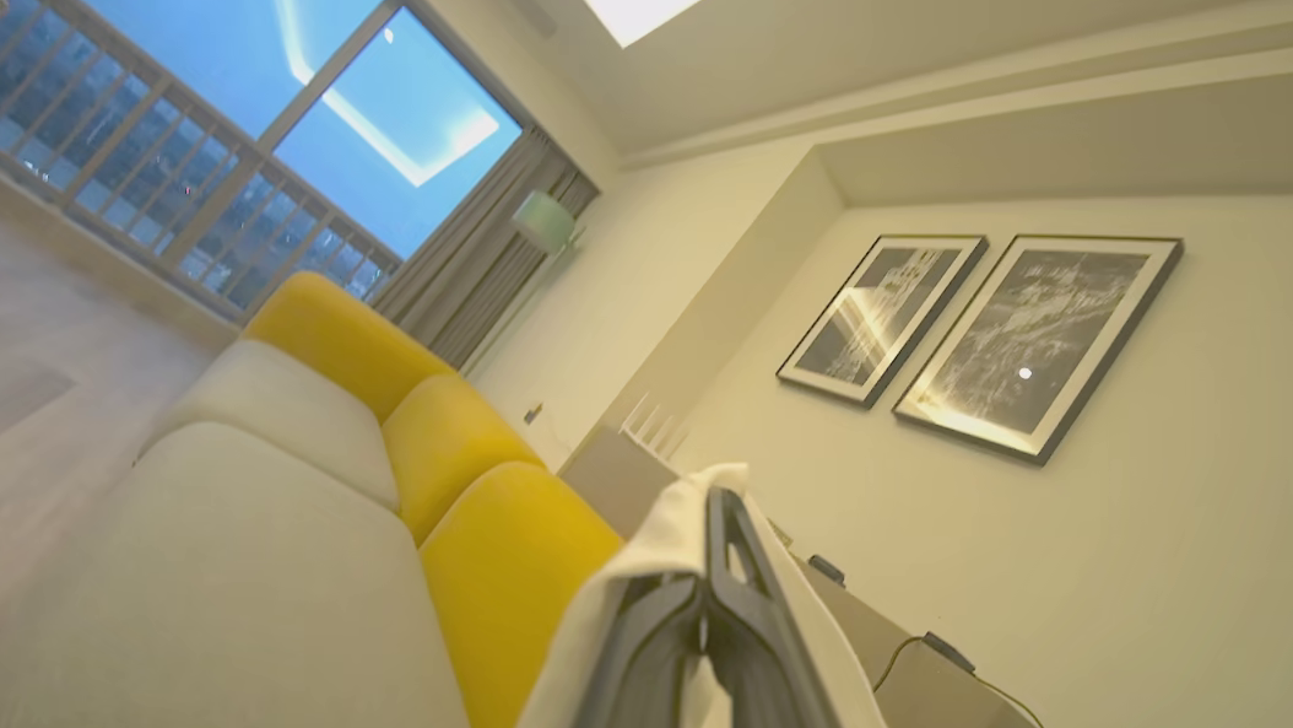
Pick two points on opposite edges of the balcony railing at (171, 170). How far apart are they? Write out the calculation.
Physical span ≈ 84.2 cm
Endpoints: (114, 243), (218, 112)
Span in pixels = √((218 − 114)² + (243 − 112)²) = 167 px
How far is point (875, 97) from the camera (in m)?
2.071
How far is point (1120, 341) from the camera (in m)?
1.315
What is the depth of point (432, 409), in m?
2.303
